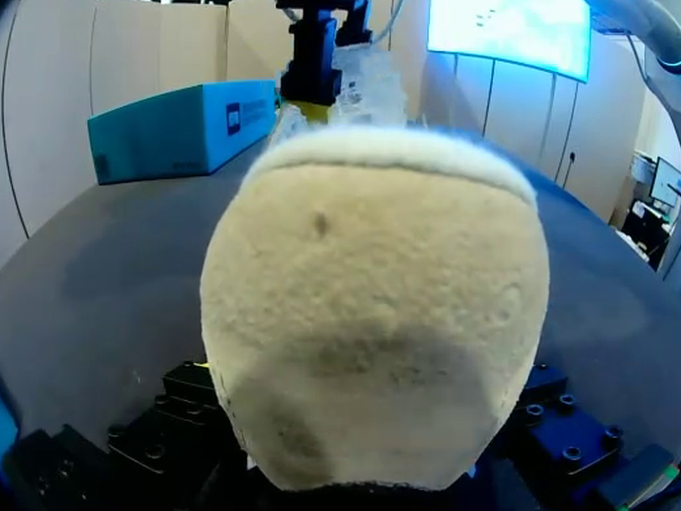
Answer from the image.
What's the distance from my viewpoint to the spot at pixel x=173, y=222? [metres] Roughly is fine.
It's about 0.26m away.
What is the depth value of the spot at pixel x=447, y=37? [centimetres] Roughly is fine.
That's 126cm.
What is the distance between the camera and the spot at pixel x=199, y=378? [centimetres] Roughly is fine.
The spot at pixel x=199, y=378 sits about 7cm away.
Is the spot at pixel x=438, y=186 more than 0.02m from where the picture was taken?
yes
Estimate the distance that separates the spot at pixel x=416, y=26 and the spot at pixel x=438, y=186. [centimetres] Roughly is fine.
It comes to 231cm.
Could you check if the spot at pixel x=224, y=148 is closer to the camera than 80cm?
yes
